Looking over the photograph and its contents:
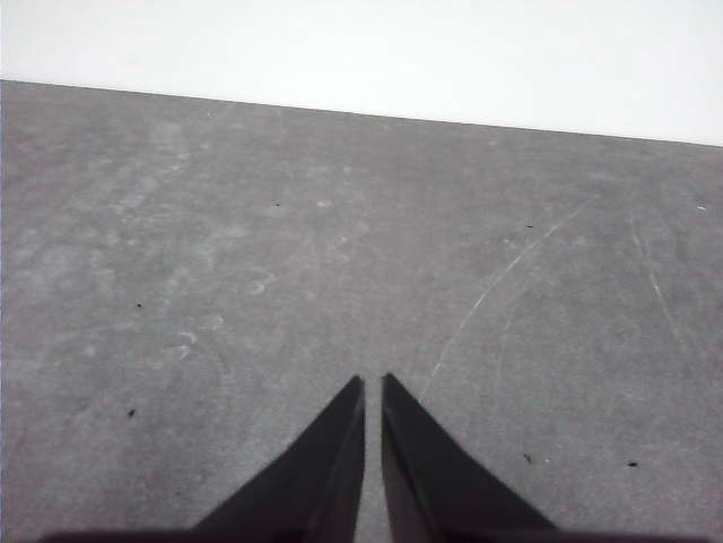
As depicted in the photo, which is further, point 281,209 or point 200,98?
point 200,98

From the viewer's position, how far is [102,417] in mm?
248

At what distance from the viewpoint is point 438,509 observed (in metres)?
0.070

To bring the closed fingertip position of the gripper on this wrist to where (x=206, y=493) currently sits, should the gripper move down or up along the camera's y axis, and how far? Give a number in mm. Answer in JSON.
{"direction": "down", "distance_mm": 67}

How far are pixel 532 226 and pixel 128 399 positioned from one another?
1.150 feet

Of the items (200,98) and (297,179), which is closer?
(297,179)

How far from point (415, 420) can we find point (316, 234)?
0.327 meters

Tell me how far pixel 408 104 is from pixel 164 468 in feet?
1.821

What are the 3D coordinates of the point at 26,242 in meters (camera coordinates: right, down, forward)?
(-0.247, -0.020, 0.368)

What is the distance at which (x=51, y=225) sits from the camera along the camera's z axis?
390 mm

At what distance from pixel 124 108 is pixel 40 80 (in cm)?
16.1

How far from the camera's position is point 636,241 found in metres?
0.453

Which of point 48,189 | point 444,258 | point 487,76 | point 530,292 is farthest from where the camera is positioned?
point 487,76

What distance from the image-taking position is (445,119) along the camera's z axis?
2.226 feet

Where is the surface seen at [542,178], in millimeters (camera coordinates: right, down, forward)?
(188, -100, 558)

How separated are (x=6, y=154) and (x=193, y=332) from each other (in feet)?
1.108

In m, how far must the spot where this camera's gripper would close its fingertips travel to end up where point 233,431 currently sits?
0.151

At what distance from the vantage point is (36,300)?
0.316 meters

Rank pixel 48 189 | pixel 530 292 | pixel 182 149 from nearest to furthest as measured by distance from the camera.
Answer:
pixel 530 292 → pixel 48 189 → pixel 182 149

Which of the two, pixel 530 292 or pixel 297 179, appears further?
pixel 297 179

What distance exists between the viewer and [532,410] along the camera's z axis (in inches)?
10.92

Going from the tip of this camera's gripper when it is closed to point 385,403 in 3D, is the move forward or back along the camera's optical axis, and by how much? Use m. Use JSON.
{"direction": "back", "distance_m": 0.018}

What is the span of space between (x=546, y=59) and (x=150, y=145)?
0.474 m

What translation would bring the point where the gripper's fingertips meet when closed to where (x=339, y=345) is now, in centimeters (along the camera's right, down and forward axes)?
(-2.0, 1.6, 18.4)

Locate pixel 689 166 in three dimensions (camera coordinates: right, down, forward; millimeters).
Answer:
(391, -126, 626)

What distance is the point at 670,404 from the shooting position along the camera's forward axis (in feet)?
0.955

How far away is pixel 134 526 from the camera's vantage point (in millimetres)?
206
